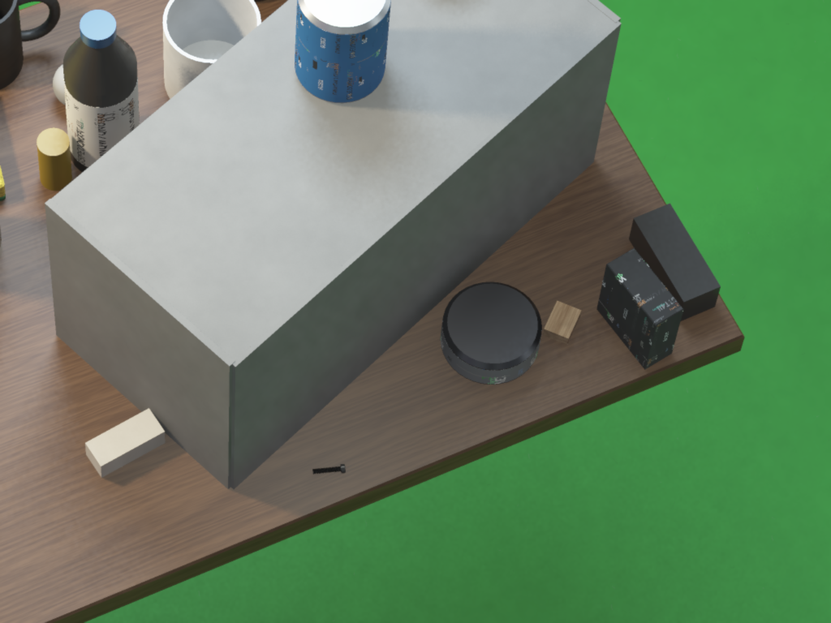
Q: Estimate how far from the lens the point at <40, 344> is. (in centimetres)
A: 280 cm
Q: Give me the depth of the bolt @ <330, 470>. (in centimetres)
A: 275 cm
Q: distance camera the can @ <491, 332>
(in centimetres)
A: 279 cm
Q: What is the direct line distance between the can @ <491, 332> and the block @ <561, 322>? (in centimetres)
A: 7 cm
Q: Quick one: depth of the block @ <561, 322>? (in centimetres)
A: 282 cm
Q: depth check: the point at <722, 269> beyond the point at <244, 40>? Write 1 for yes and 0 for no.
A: 1
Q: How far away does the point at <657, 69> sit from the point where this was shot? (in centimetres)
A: 400 cm
